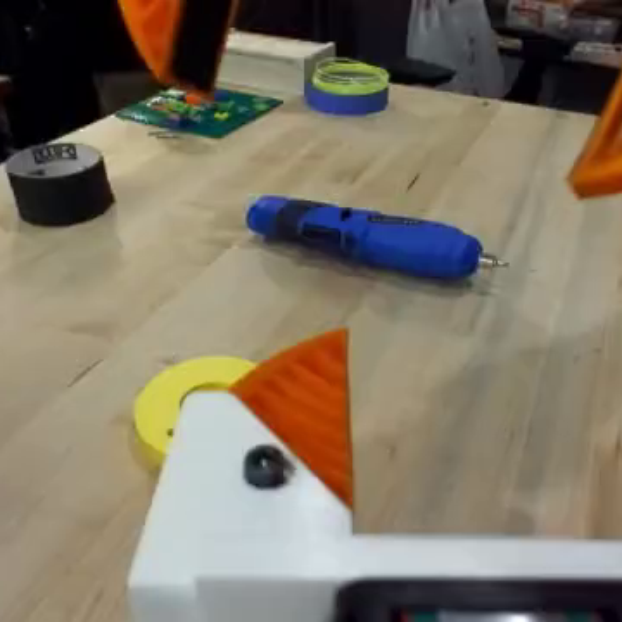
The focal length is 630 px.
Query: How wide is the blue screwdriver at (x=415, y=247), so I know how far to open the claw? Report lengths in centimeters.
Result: The real width of the blue screwdriver at (x=415, y=247) is roughly 4.2 cm.
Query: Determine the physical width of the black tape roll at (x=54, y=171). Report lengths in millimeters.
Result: To fit around the black tape roll at (x=54, y=171), the fingers should spread 82 mm.
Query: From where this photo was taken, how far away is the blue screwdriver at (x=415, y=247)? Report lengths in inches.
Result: The z-distance from the camera to the blue screwdriver at (x=415, y=247) is 20.1 in.
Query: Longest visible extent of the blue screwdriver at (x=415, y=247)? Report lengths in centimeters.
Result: Along its longest axis, the blue screwdriver at (x=415, y=247) measures 23.3 cm.
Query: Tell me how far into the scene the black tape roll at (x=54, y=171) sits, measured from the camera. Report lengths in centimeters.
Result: Seen from the camera, the black tape roll at (x=54, y=171) lies at a depth of 58.7 cm.
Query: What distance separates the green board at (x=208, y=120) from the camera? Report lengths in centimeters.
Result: Measured from the camera, the green board at (x=208, y=120) is 82.8 cm away.
